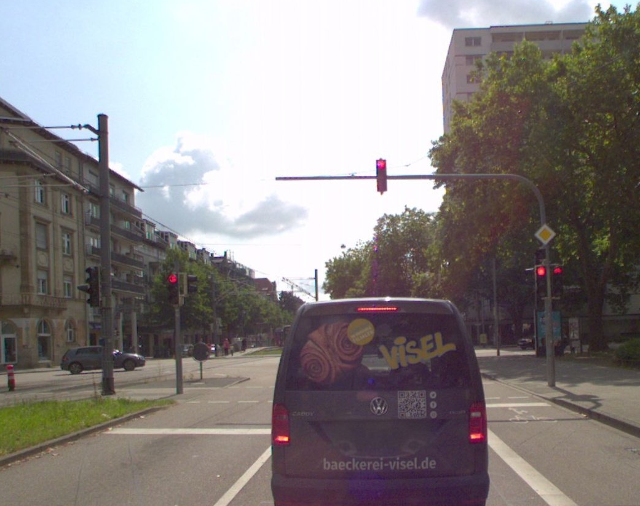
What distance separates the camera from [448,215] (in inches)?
1414

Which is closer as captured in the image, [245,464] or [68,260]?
[245,464]

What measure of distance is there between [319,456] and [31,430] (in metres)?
6.88

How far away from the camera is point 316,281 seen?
188ft

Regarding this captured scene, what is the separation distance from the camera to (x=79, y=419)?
9969mm

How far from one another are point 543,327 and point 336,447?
27084 millimetres

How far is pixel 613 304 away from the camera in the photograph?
71789 millimetres

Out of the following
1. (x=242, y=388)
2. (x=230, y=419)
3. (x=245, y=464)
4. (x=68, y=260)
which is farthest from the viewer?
(x=68, y=260)

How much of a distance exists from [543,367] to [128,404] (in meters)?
14.9

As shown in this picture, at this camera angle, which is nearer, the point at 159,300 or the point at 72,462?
the point at 72,462

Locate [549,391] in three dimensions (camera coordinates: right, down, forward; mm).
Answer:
(5641, 3338, 13844)

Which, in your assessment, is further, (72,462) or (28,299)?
(28,299)

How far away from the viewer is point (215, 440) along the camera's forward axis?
8.64m

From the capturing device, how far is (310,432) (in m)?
4.23

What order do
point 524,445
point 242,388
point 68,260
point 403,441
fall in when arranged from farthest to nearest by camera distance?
point 68,260 > point 242,388 > point 524,445 > point 403,441

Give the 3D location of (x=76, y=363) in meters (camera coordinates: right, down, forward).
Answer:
(-12.53, 5.84, 31.75)

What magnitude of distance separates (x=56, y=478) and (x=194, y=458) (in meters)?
1.57

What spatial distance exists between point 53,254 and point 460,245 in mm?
33686

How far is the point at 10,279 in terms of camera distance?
4647 centimetres

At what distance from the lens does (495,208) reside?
102 feet

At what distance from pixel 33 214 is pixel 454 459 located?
1981 inches

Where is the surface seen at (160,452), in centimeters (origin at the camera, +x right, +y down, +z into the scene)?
(-209, 263, 784)

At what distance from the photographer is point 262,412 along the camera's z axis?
11.7 meters
